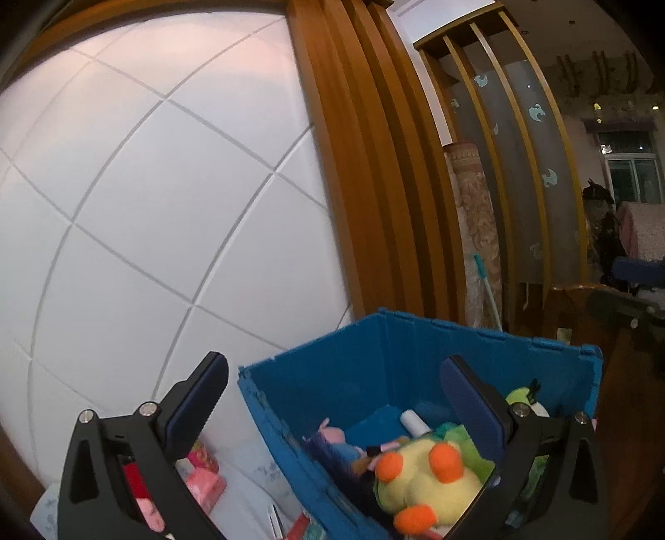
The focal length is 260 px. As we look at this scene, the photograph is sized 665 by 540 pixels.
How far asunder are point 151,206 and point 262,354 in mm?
497

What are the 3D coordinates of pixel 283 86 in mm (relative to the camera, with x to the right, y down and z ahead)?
(-154, -630, 641)

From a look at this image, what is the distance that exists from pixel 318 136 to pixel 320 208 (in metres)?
0.222

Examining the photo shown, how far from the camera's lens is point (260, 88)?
0.606m

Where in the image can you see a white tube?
[413,422]

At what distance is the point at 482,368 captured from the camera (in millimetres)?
418

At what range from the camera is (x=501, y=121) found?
890mm

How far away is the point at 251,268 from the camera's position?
651 millimetres

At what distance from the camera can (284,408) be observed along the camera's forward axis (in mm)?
538

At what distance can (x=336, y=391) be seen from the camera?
0.611 metres

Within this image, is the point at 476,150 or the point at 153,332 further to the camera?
the point at 476,150

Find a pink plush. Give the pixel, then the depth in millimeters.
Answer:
(332, 434), 532 millimeters

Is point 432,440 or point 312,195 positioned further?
point 312,195

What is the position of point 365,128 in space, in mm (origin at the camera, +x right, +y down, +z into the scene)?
(100, -449, 652)

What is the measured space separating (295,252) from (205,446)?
25.52 inches

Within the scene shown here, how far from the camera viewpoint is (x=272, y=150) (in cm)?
65.2

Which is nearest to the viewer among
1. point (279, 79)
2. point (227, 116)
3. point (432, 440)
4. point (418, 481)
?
point (418, 481)

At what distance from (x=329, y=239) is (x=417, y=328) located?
37.1cm

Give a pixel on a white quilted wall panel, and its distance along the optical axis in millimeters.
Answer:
(145, 208), 493 millimeters

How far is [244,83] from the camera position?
1.891ft

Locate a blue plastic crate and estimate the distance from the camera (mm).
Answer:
[332,374], 606 mm
